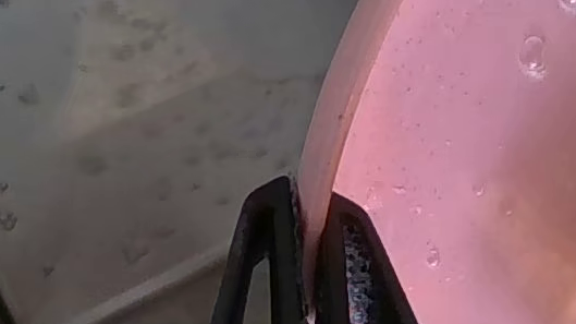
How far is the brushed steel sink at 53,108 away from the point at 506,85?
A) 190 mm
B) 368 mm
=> B) 368 mm
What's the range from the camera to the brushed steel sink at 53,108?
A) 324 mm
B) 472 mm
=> B) 472 mm
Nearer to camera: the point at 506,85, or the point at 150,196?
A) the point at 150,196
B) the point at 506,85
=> B) the point at 506,85
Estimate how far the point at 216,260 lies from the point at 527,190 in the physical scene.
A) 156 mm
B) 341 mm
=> B) 341 mm
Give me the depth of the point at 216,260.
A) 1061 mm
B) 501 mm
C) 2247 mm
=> B) 501 mm
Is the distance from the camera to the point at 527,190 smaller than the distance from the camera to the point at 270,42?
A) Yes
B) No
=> A) Yes
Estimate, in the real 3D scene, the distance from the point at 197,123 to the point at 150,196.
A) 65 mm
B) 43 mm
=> A) 65 mm
